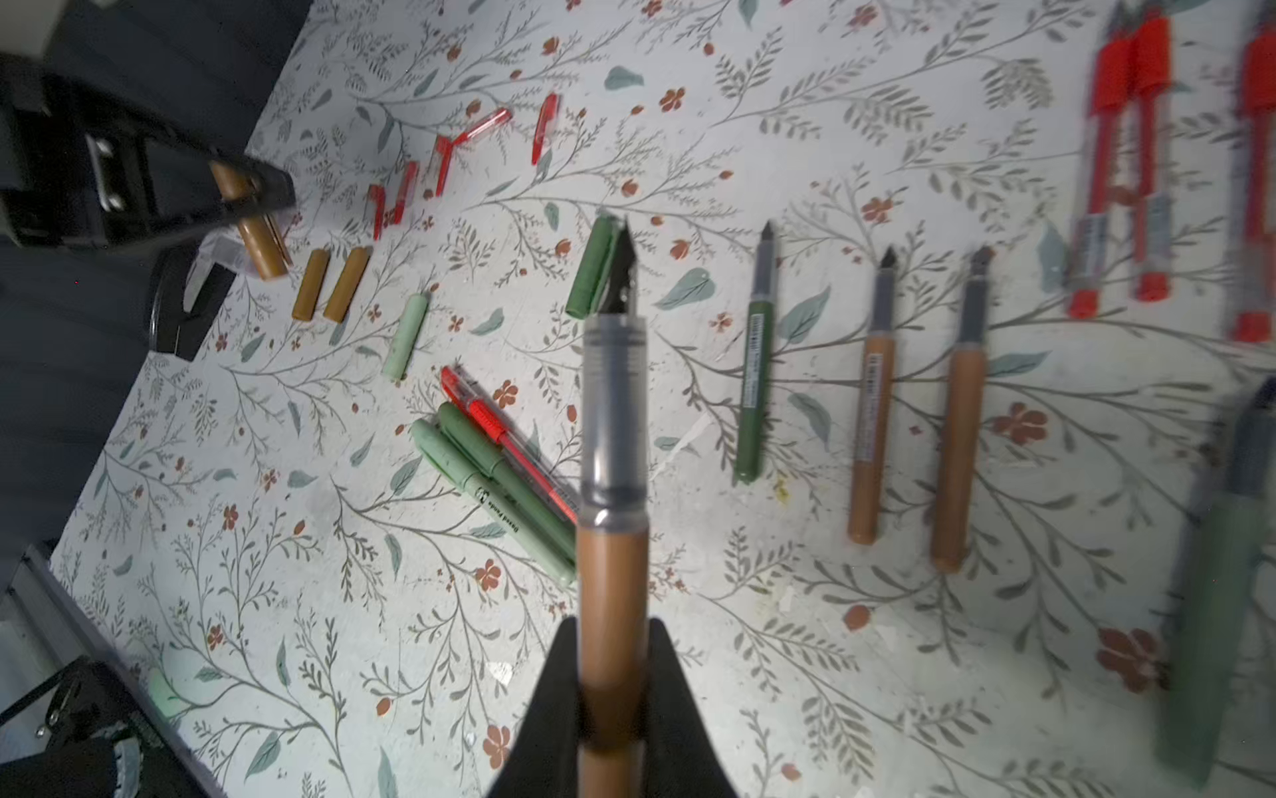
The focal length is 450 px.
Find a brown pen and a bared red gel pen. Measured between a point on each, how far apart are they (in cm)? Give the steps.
Brown pen: at (967, 367), depth: about 17.5 cm
Bared red gel pen: at (1110, 95), depth: about 18.2 cm
Difference across the image: about 12.2 cm
Depth difference = 18.2 - 17.5 = 0.7 cm
Straight-line distance = sqrt(difference across the image^2 + depth difference^2) = sqrt(12.2^2 + 0.7^2) = 12.2 cm
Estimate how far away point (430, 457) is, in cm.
27.1
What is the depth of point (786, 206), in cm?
23.3
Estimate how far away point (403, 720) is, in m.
0.242
